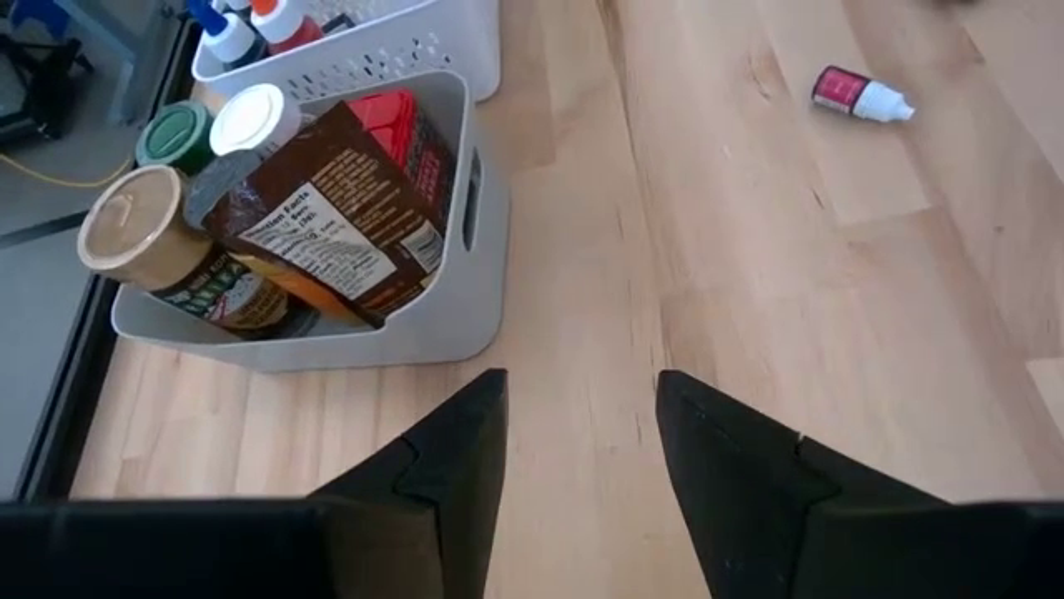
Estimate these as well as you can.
The overall length of the small red-labelled bottle at (848, 92) works out to 4.9 centimeters.
Between the brown packet at (326, 213) and the small red-labelled bottle at (848, 92), the lens is nearest to the brown packet.
